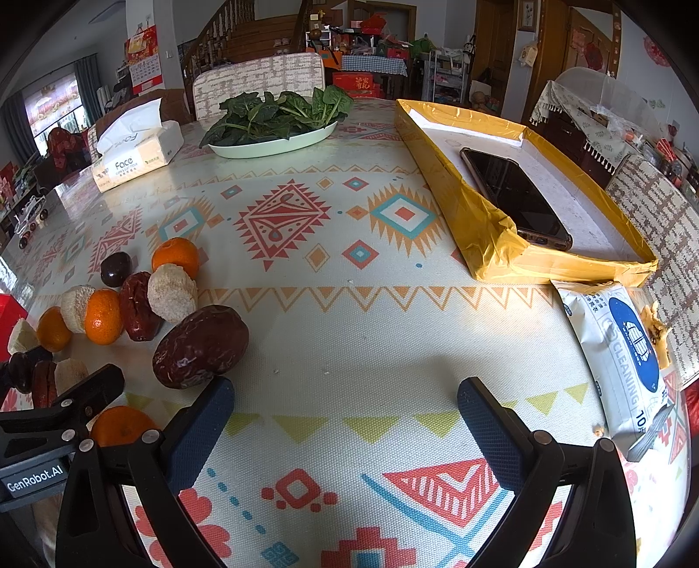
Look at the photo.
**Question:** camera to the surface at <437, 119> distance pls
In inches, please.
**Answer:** The camera is 12.2 in from the surface at <437, 119>.

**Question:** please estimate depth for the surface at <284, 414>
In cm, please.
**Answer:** The camera is 10.9 cm from the surface at <284, 414>.

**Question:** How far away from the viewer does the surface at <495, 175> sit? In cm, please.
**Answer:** The surface at <495, 175> sits about 21.7 cm away.

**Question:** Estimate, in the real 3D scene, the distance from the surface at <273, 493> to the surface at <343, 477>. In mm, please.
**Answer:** Approximately 31 mm.

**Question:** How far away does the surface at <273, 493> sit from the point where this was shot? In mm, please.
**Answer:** It's 87 mm away.

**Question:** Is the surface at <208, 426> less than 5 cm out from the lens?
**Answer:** No

